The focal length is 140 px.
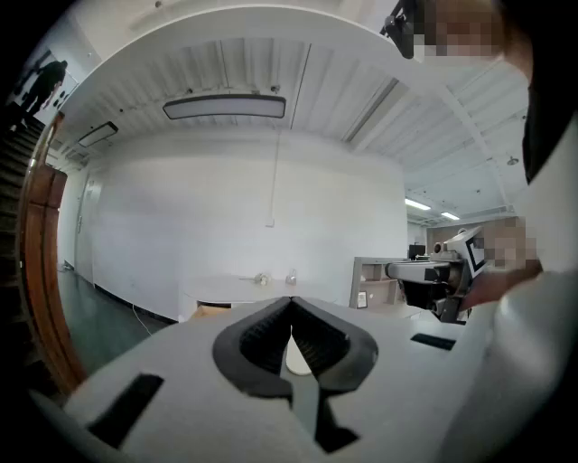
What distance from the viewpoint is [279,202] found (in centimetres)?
147.1

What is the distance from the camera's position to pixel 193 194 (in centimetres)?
133.8

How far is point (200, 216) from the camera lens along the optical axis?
1.332m

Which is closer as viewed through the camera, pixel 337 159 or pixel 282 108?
pixel 282 108

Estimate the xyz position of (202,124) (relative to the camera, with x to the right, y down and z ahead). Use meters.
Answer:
(-1.197, -1.467, 1.398)

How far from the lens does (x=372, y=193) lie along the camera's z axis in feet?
5.485

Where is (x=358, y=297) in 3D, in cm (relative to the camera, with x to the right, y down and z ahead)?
(82.1, 78.7, 142.3)

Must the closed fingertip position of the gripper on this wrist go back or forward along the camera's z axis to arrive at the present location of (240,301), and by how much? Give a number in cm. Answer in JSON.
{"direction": "forward", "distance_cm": 66.6}

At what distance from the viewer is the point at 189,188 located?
1336 mm

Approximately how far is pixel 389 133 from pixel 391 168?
2.066 feet

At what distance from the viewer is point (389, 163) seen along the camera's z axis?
1.805 meters

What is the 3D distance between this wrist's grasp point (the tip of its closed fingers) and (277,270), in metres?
1.347

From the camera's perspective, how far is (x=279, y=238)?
1435 millimetres

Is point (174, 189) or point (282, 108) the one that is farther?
point (174, 189)

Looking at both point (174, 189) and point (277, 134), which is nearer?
point (174, 189)

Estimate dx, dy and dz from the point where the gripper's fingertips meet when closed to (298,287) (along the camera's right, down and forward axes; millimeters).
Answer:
(72, 469, 1095)

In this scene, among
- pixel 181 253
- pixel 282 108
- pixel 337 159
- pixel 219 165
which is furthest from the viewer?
pixel 337 159

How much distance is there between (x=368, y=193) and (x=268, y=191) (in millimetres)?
1324

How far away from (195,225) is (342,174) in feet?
6.144

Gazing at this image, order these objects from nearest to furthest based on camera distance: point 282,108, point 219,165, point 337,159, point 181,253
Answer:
point 282,108 → point 181,253 → point 219,165 → point 337,159

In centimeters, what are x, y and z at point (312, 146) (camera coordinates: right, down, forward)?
(30.3, -111.5, 160.8)

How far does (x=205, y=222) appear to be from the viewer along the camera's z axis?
133.4 cm

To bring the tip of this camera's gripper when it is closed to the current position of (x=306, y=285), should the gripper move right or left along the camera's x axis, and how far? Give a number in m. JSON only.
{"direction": "right", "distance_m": 0.157}

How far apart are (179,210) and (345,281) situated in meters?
2.106

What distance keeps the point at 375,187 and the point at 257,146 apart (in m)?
1.669

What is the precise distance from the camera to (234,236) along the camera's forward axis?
4.489 feet

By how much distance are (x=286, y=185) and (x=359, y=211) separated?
96.7 centimetres
